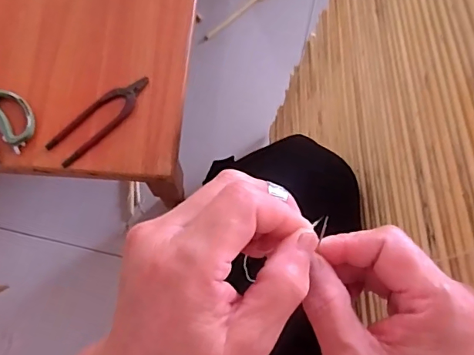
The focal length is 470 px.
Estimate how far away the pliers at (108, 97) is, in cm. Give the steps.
Edges: (50, 151), (135, 81)
Physical size across the view ≈ 14.5 cm
Size in pixels = √((135 − 50)² + (151 − 81)²) = 110 px
Distance = focal length × physical size / size in pixels = 470 × 14.5 / 110 = 62.0 cm
